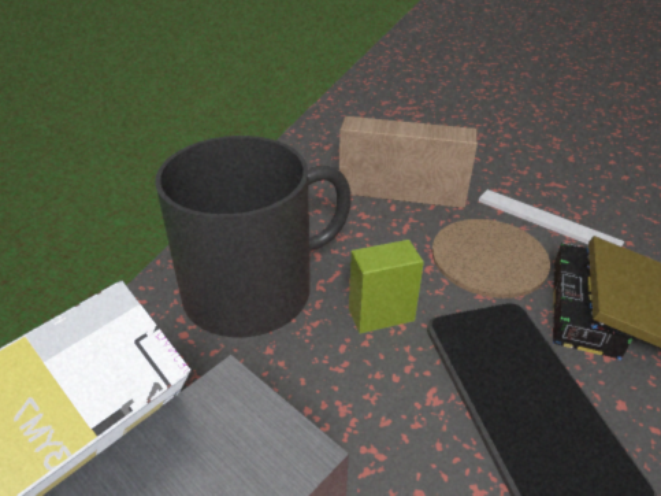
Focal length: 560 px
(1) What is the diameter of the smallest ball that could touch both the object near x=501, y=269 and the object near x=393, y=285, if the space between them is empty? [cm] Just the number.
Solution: 4
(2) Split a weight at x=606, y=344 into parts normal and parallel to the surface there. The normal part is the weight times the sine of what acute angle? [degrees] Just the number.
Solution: 0
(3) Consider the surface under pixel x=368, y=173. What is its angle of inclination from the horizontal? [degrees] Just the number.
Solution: 90
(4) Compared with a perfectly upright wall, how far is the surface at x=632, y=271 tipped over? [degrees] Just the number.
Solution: 76
